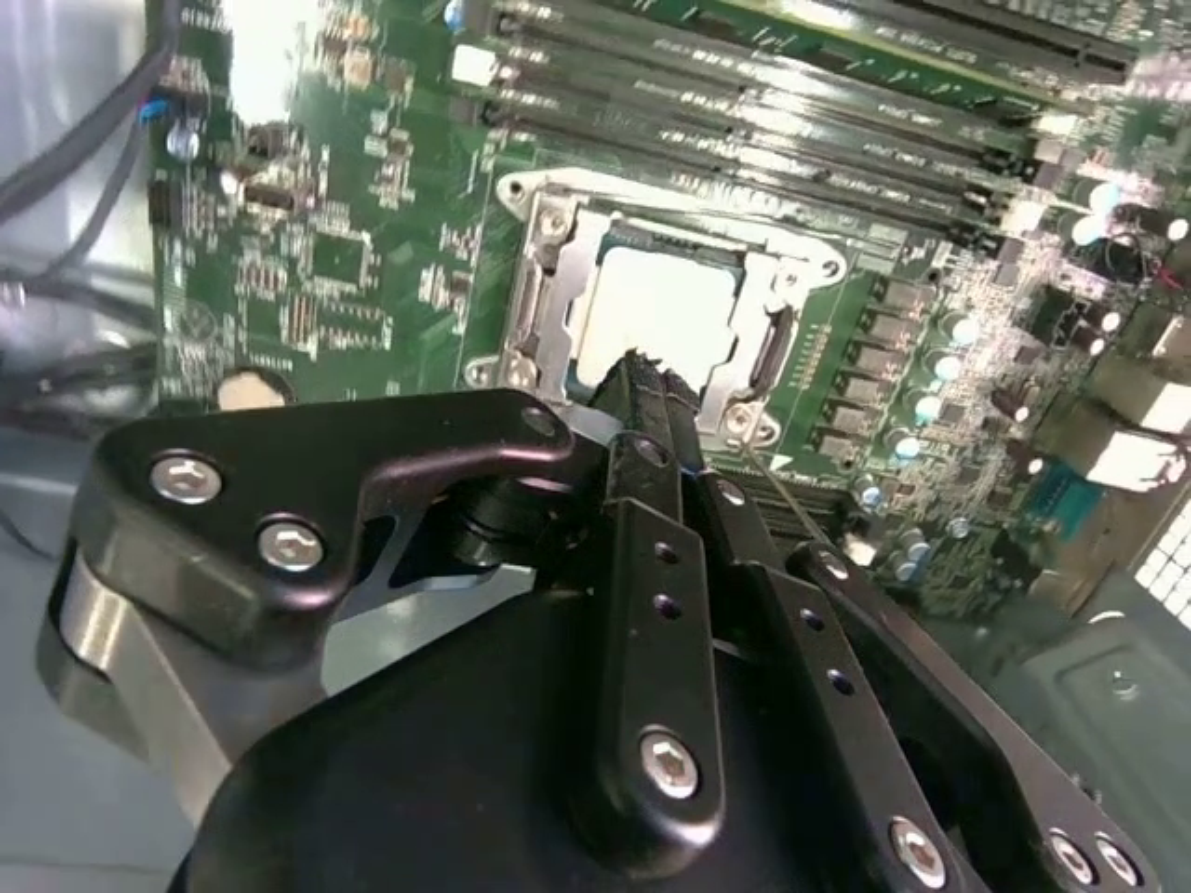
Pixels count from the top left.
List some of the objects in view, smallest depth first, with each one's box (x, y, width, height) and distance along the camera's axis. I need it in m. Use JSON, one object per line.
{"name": "black cable", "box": [0, 0, 182, 223], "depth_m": 0.151}
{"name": "green motherboard", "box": [151, 0, 1040, 614], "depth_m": 0.199}
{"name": "black cable", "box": [0, 119, 143, 171], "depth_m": 0.220}
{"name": "black cable", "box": [28, 279, 128, 52], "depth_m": 0.227}
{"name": "black cable", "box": [0, 342, 156, 65], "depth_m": 0.232}
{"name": "black cable", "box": [0, 406, 136, 35], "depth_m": 0.246}

